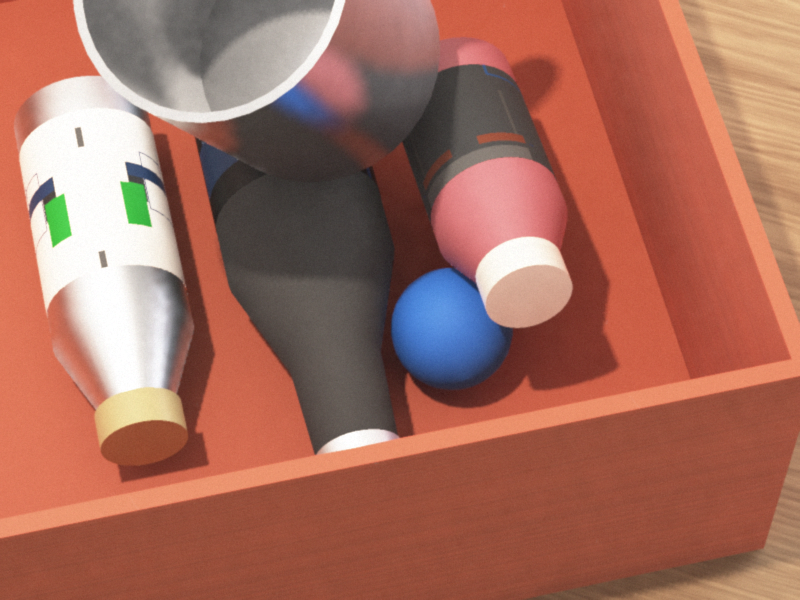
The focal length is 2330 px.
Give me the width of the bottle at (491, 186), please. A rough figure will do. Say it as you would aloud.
Four centimetres
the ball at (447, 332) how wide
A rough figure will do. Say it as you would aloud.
Four centimetres
